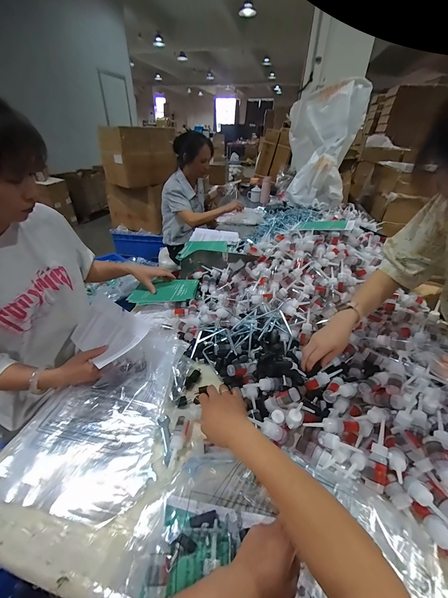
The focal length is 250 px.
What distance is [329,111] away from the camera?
1.353 meters

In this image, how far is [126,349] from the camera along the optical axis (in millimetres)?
577

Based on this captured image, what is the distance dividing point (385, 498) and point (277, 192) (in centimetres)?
202.4

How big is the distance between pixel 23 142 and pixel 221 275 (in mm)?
611

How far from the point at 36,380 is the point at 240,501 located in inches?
19.96

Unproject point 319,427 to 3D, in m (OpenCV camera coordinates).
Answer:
(0.182, 0.244, 0.476)

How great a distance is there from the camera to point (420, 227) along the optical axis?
559mm

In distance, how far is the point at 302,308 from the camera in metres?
0.705

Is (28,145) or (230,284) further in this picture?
(230,284)

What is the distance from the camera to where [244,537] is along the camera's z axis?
14.27 inches

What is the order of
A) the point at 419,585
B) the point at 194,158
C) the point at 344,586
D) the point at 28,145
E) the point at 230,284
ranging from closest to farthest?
the point at 344,586
the point at 419,585
the point at 28,145
the point at 230,284
the point at 194,158

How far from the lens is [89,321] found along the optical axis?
0.647 meters

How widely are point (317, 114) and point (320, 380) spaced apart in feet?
4.907

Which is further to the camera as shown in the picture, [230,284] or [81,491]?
[230,284]

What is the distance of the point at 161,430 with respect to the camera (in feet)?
1.642

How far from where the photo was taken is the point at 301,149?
1489mm

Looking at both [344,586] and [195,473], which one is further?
[195,473]

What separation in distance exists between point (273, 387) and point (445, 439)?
0.310m

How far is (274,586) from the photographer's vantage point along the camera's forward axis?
293 mm

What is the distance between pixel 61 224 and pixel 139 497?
75.3cm

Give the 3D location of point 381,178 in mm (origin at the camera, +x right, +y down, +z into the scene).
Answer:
(994, -760, 1576)

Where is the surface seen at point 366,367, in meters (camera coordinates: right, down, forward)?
(0.345, 0.164, 0.604)

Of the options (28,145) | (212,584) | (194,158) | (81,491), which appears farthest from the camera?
(194,158)
